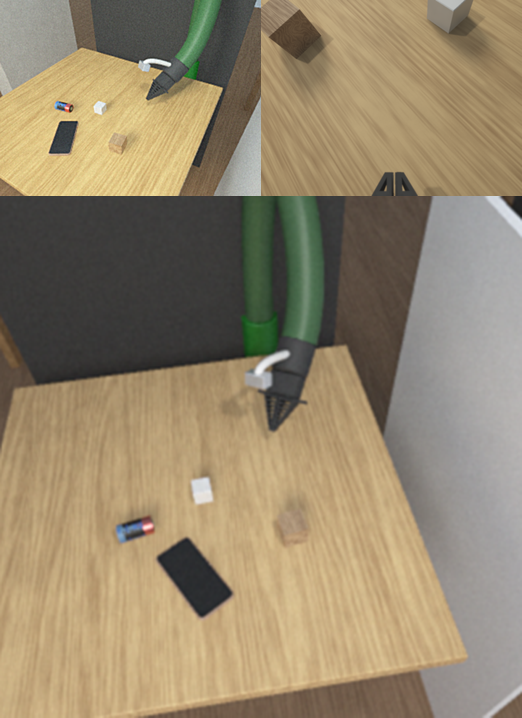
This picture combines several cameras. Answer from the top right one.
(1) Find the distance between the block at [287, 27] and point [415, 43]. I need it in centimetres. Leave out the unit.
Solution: 13.7
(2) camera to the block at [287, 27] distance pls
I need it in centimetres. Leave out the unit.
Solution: 18.3
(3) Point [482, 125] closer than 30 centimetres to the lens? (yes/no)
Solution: yes
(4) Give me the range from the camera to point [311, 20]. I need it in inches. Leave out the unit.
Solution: 9.1
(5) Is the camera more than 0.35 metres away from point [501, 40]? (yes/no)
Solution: no
